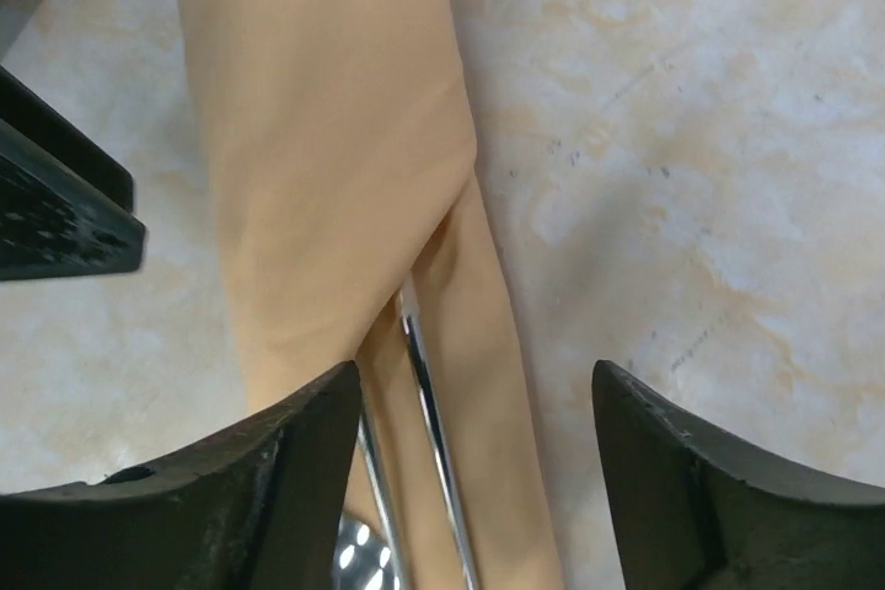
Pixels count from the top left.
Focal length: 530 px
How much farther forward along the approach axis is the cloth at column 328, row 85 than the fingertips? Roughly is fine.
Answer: 0.06 m more.
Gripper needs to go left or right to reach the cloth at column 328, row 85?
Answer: Left, judging by the image.
